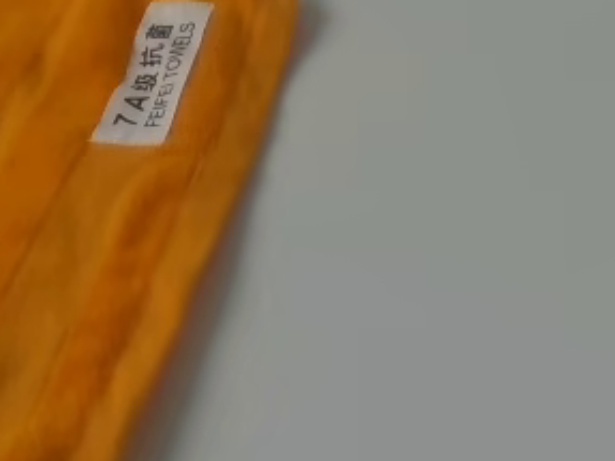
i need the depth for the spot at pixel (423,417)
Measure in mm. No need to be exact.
414 mm

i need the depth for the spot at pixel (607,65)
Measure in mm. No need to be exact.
510 mm

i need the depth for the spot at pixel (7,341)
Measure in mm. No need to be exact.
435 mm

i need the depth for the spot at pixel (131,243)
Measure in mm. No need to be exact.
453 mm

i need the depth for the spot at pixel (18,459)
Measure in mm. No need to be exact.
398 mm

